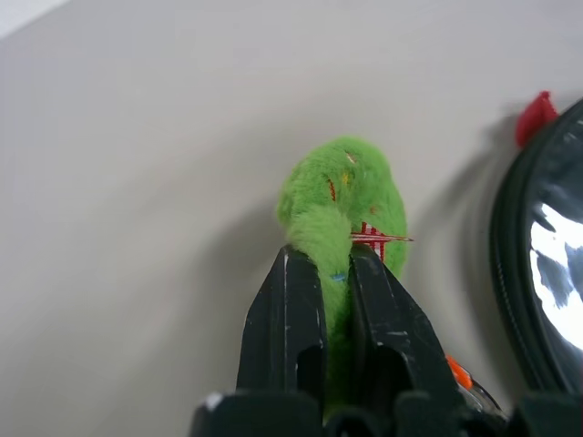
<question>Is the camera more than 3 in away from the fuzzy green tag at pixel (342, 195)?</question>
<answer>yes</answer>
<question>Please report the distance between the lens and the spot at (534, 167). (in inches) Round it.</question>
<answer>5 in</answer>
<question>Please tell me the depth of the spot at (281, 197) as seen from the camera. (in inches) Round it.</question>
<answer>4 in</answer>
